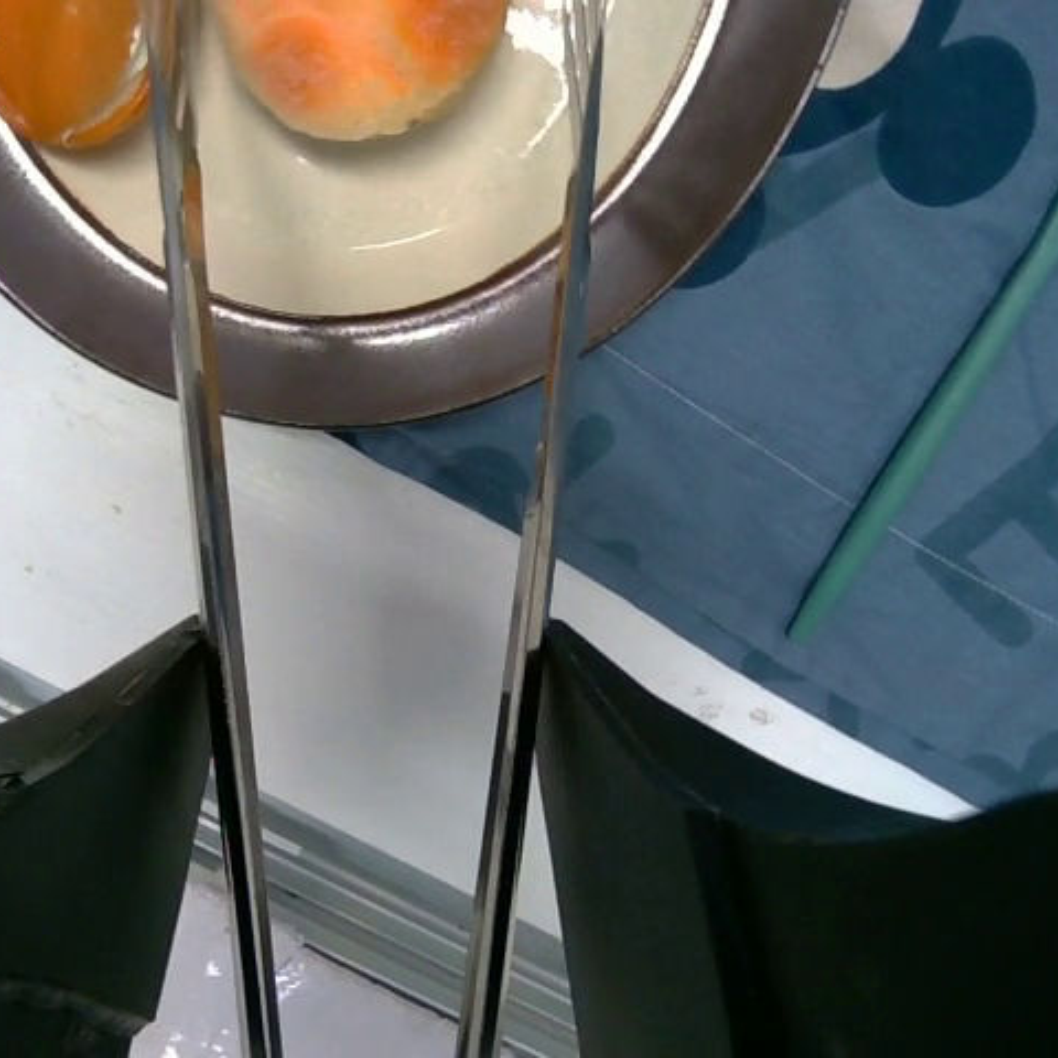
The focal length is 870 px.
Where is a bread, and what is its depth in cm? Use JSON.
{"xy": [340, 67], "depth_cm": 17.4}
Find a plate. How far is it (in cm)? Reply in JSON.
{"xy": [384, 270], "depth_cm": 21.5}
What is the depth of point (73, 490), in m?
0.26
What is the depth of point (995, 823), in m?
0.04
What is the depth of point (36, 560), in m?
0.27
